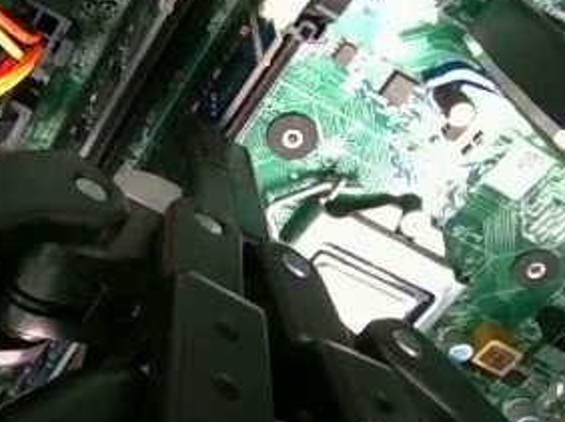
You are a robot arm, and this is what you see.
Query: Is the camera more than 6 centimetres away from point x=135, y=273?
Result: yep
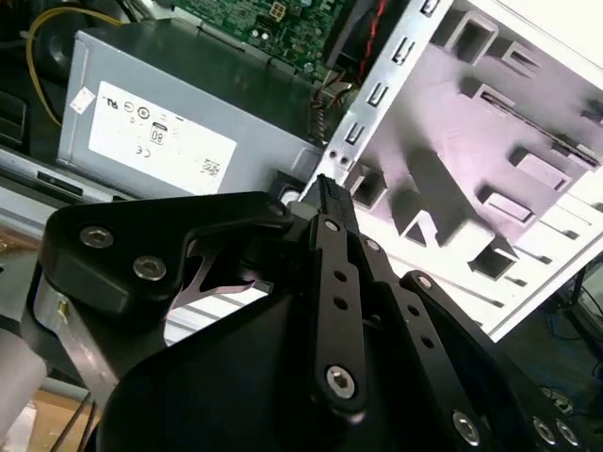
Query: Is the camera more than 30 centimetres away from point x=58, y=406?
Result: yep
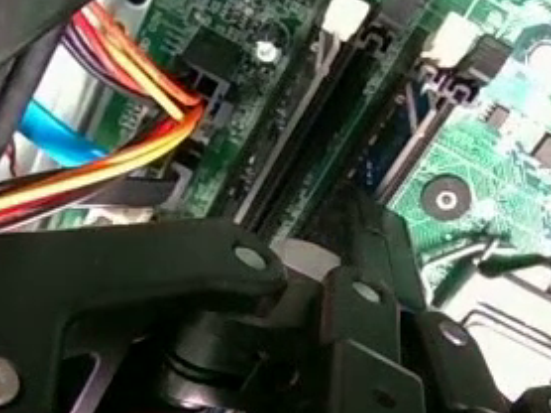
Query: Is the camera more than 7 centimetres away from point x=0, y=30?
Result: yep
